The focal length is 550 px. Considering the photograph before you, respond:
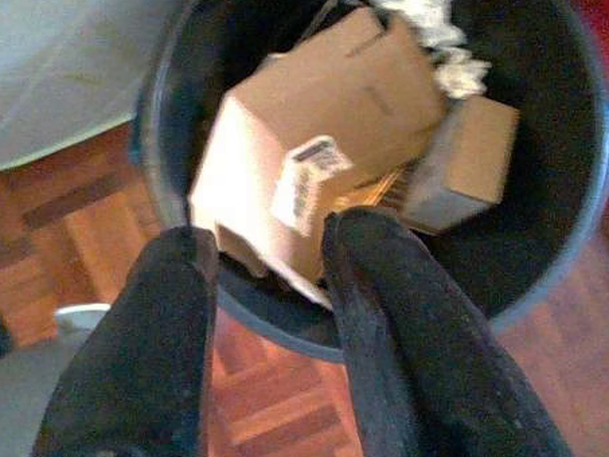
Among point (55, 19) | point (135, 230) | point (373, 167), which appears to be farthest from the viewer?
point (135, 230)

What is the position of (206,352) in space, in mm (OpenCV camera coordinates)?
(-13, 16, 68)

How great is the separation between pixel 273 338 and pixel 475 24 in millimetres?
278

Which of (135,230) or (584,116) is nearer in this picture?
(584,116)

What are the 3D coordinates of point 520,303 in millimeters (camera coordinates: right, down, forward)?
(128, 44, 330)

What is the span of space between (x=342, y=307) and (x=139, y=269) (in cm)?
3.5

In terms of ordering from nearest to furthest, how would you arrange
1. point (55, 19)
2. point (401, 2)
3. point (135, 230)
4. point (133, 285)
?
point (133, 285) → point (55, 19) → point (401, 2) → point (135, 230)

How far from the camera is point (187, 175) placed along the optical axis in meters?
0.382

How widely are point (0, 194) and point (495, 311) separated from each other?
558 millimetres

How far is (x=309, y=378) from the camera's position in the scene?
2.100ft

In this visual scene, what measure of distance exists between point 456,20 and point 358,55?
3.26 inches

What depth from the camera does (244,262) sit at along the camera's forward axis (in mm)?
388

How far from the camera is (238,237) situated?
39.4 centimetres

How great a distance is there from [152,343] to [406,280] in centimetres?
3.3

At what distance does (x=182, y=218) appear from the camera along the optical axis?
0.345 metres

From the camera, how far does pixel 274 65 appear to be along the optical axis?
40.2cm

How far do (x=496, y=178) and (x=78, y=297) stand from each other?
1.570ft

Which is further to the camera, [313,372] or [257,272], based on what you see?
[313,372]

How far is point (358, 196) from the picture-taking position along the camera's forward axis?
19.92 inches

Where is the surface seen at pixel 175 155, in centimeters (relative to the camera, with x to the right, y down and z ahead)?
(-9.1, -5.1, 36.6)

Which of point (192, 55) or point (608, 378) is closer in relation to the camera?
point (192, 55)

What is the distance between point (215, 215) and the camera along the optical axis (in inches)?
14.91

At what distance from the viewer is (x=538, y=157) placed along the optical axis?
0.384m
